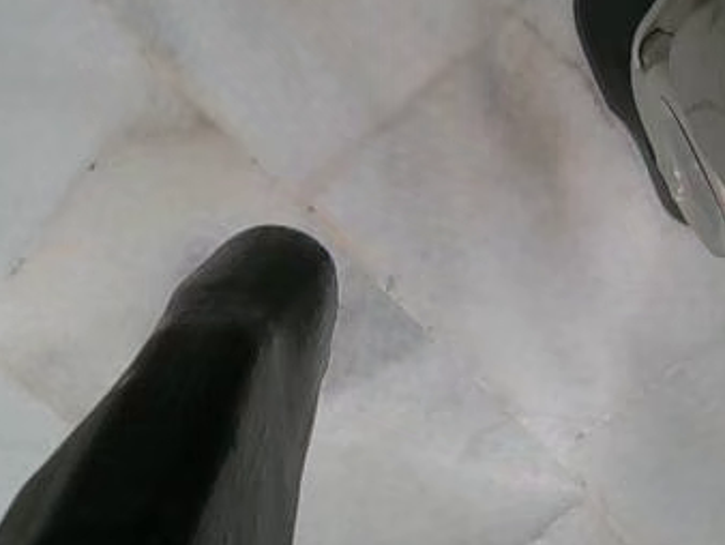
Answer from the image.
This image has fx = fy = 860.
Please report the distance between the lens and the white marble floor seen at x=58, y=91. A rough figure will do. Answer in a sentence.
The depth at the white marble floor seen at x=58, y=91 is 0.61 m.

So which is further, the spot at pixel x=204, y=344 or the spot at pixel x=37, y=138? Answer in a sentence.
In this photo, of the spot at pixel x=204, y=344 and the spot at pixel x=37, y=138, the more distant one is the spot at pixel x=37, y=138.

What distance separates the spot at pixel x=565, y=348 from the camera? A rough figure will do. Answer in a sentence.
The camera is separated from the spot at pixel x=565, y=348 by 0.62 m.

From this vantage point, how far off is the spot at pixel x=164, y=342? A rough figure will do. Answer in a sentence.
Looking through the camera, the spot at pixel x=164, y=342 is about 0.08 m away.

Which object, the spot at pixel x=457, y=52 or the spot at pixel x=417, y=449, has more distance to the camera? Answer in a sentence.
Between the spot at pixel x=457, y=52 and the spot at pixel x=417, y=449, the one lying at greater depth is the spot at pixel x=417, y=449.

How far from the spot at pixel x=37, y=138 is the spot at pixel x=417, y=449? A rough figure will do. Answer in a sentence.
A straight line from the spot at pixel x=417, y=449 to the spot at pixel x=37, y=138 would be 0.34 m long.

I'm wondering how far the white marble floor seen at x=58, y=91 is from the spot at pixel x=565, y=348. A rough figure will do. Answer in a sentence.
A straight line from the spot at pixel x=565, y=348 to the white marble floor seen at x=58, y=91 would be 0.39 m long.

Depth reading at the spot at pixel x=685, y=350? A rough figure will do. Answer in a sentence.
The depth of the spot at pixel x=685, y=350 is 0.60 m.

